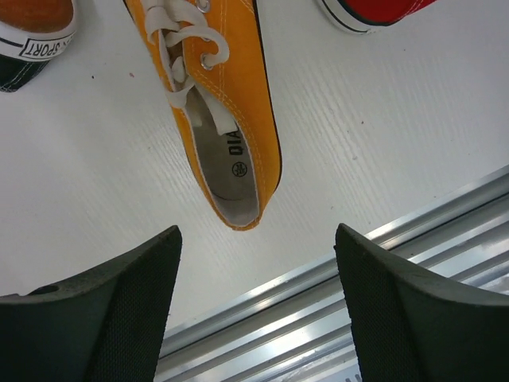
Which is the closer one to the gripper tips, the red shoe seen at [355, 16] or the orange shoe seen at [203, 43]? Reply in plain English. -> It would be the orange shoe.
